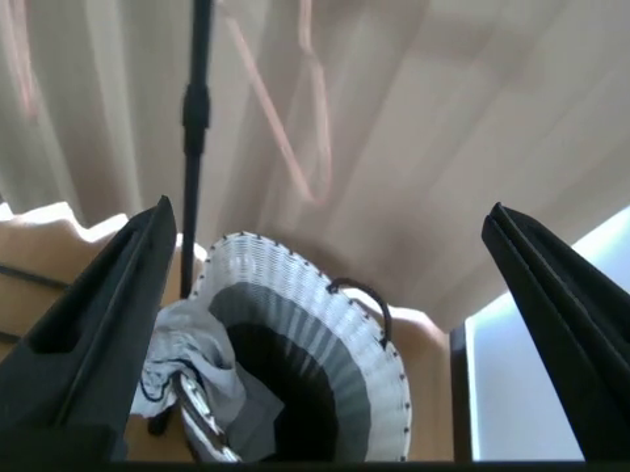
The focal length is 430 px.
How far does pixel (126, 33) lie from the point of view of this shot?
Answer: about 0.703 meters
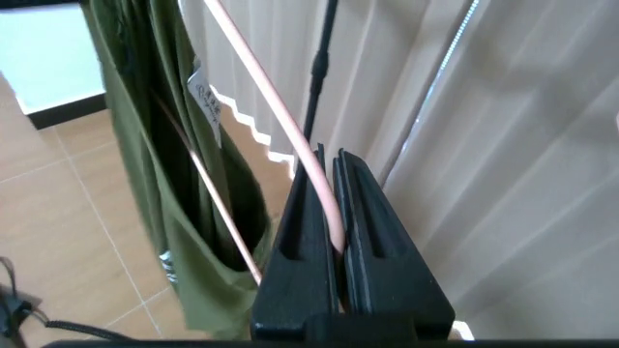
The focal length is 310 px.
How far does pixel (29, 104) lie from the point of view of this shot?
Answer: about 1.377 meters
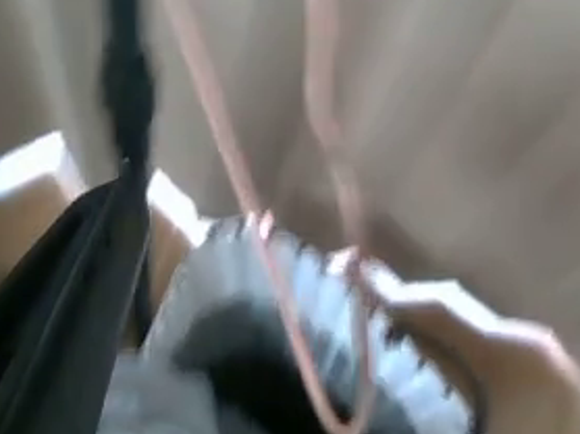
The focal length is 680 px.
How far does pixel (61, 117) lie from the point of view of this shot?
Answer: about 1.053 meters
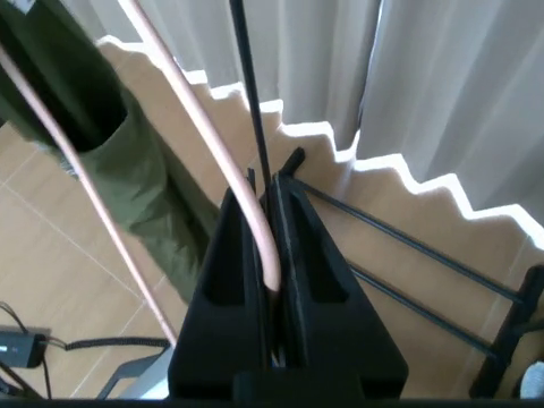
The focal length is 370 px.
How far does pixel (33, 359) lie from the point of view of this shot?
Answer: about 1.014 meters
